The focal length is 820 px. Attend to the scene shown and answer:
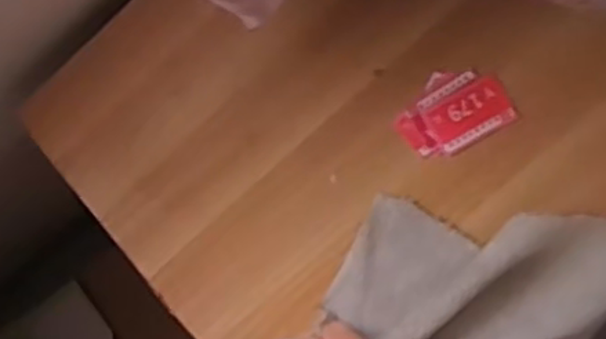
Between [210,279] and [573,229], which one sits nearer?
[573,229]

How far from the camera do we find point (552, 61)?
712mm

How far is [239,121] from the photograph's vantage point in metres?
0.764

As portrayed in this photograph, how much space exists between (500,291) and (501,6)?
246 millimetres

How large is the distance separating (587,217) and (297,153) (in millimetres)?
257

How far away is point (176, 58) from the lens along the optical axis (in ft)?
2.494

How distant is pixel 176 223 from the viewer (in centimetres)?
76.8

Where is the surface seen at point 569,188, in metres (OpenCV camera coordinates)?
(0.228, 0.016, 0.711)

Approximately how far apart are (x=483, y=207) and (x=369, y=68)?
16.0cm

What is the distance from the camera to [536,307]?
710mm

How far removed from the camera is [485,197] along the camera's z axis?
0.725 meters

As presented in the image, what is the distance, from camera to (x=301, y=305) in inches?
29.56

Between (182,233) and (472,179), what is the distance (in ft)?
0.885

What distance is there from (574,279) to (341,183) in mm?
216

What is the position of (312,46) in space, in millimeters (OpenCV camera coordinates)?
(8, -111, 745)

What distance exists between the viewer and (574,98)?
0.710 metres

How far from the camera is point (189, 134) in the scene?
769mm

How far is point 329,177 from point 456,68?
148mm

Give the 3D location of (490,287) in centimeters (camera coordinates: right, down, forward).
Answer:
(16.3, 10.3, 71.9)
